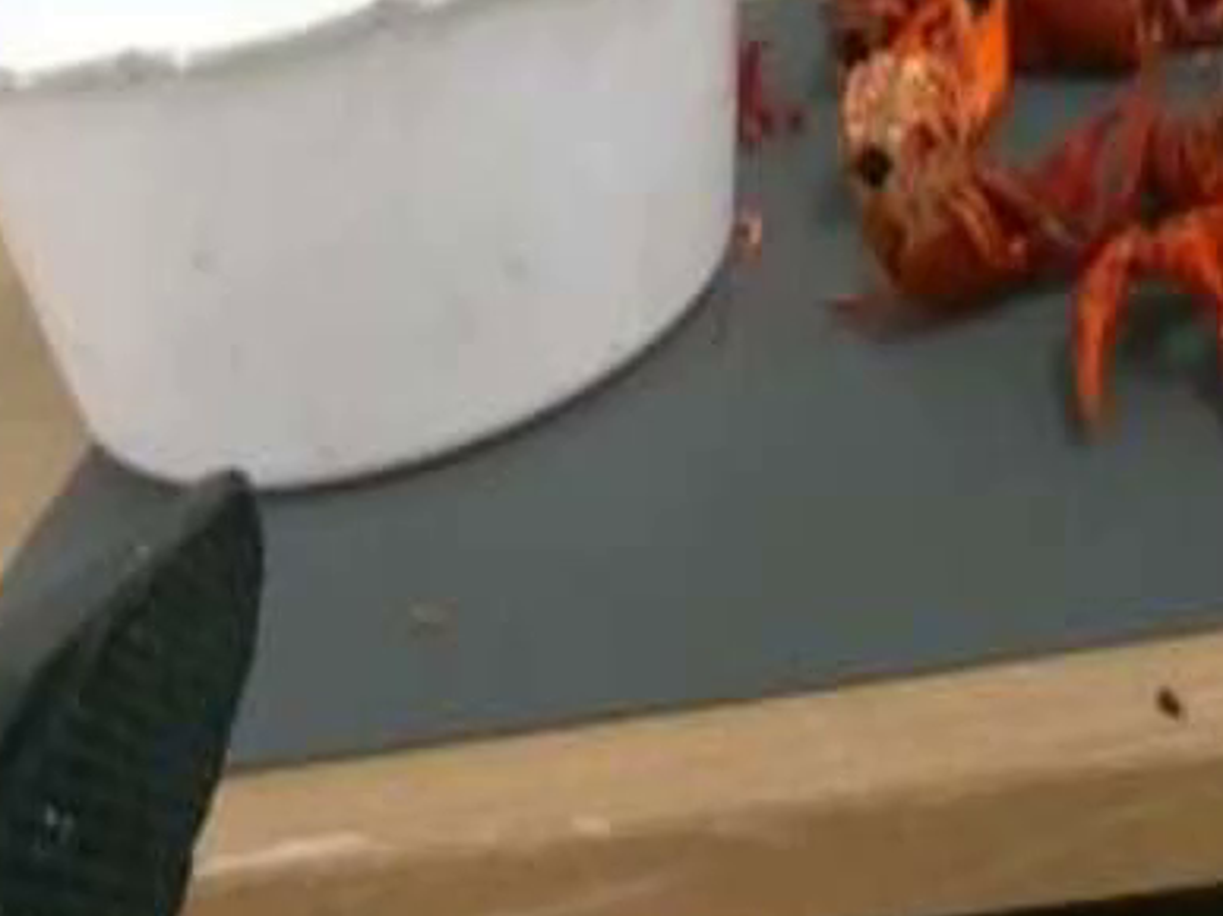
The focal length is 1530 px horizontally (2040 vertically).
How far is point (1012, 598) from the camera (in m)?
0.29
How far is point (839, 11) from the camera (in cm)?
52.6
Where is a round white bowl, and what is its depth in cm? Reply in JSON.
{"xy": [352, 112], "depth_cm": 32.7}
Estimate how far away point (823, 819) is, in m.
0.26
